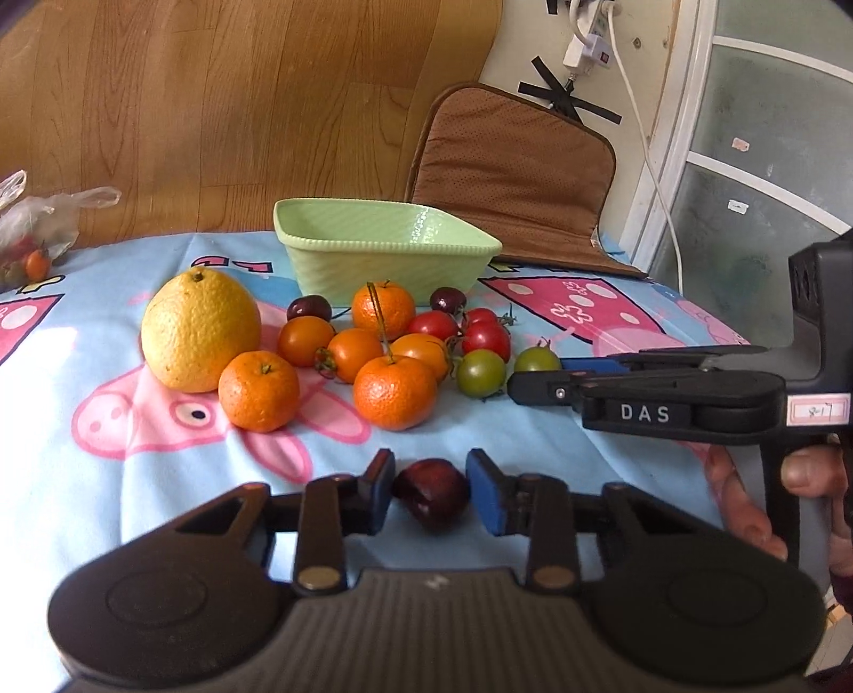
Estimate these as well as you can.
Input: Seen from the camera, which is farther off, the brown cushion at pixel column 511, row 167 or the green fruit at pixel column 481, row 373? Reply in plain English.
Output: As for the brown cushion at pixel column 511, row 167 and the green fruit at pixel column 481, row 373, the farther away is the brown cushion.
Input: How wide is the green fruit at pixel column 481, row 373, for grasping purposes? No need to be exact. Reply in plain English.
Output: The physical width of the green fruit at pixel column 481, row 373 comes out to 1 inch.
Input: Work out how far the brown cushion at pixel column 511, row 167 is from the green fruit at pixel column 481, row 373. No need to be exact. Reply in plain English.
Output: The green fruit at pixel column 481, row 373 lies at a distance from the brown cushion at pixel column 511, row 167 of about 18 inches.
